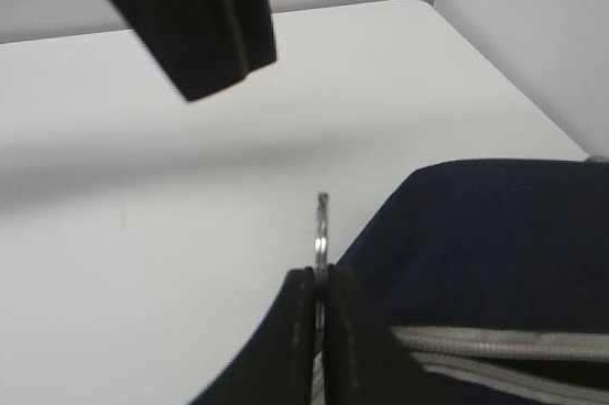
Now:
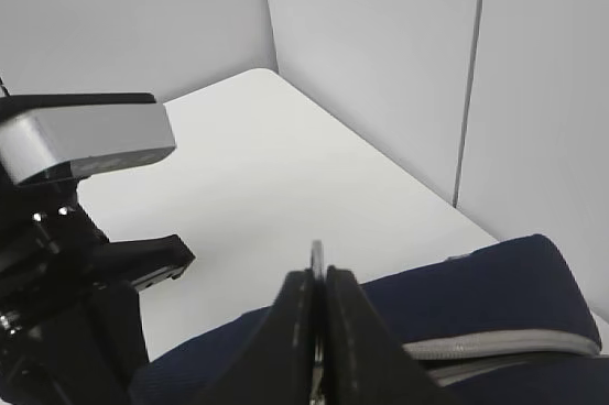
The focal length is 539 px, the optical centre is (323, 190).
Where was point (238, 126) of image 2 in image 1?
[385, 53]
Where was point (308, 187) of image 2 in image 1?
[455, 130]
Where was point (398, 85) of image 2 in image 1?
[598, 38]
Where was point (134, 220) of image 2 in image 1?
[267, 116]
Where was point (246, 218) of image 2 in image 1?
[383, 143]
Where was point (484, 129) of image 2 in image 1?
out of view
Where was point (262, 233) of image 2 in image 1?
[400, 162]
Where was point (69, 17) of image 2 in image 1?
out of view
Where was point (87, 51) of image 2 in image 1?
out of view
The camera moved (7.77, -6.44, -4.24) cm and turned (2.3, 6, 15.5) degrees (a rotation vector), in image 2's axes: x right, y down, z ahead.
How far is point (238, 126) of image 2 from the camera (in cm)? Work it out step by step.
Same point in image 1: (385, 53)
Lens distortion: small
Without the rotation = (385, 53) rotated by (-2.3, -6, -15.5) degrees = (293, 72)
Disparity in x = 293 − 238 = 55 px
Pixels from centre = 293 − 323 = -30 px
Depth = (focal length × move right − pixels from centre × move ahead) / disparity = (539 × 7.77 − (-30) × (-4.24)) / 55 = (4188.03 − 127.2) / 55 = 4060.83 / 55 = 73.8 cm
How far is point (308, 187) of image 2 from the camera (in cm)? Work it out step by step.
Same point in image 1: (455, 130)
Lens distortion: small
Without the rotation = (455, 130) rotated by (-2.3, -6, -15.5) degrees = (379, 128)
Disparity in x = 379 − 308 = 71 px
Pixels from centre = 379 − 323 = 56 px
Depth = (focal length × move right − pixels from centre × move ahead) / disparity = (539 × 7.77 − 56 × (-4.24)) / 71 = (4188.03 − (-237.44)) / 71 = 4425.47 / 71 = 62.3 cm
